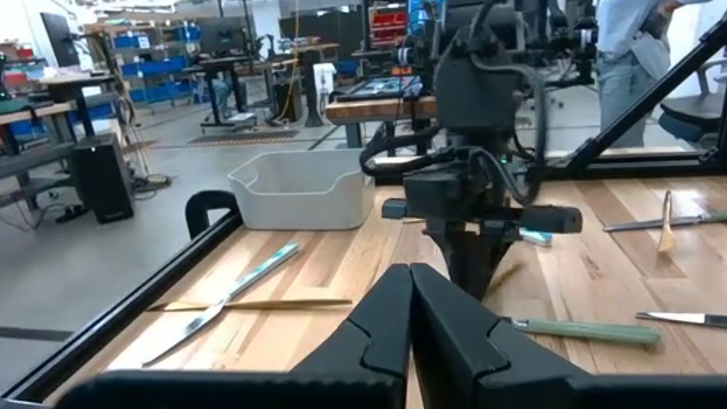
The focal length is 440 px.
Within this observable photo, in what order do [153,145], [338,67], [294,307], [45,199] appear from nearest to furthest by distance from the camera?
[294,307], [45,199], [338,67], [153,145]

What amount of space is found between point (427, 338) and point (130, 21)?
5.59 metres

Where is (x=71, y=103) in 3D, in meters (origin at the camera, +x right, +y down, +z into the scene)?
(-2.408, -0.835, 3.686)

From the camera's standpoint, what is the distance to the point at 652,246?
47.9 centimetres

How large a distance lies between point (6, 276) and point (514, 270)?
3236 millimetres

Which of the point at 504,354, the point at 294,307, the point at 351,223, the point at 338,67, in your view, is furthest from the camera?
the point at 338,67

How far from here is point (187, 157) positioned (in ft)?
16.49

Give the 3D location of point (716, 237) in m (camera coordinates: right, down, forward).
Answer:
(0.396, 0.037, 0.482)

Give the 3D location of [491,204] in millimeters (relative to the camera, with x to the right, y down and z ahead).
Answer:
(107, 0, 369)

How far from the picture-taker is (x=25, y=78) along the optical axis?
3.58 meters

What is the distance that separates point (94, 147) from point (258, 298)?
3.54 metres

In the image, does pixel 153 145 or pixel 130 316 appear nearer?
pixel 130 316

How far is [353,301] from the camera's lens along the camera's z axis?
44.3 centimetres

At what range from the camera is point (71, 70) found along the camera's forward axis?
155.47 inches

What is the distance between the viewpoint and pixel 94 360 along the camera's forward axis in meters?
0.40

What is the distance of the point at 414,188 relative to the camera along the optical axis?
14.01 inches

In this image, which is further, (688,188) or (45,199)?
(45,199)

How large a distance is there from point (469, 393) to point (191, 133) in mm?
6096

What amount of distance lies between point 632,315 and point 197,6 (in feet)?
18.11

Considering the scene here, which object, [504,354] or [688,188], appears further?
[688,188]

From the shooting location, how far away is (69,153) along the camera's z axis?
338.2 centimetres

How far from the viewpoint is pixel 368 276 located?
486 millimetres

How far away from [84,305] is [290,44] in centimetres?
350.5
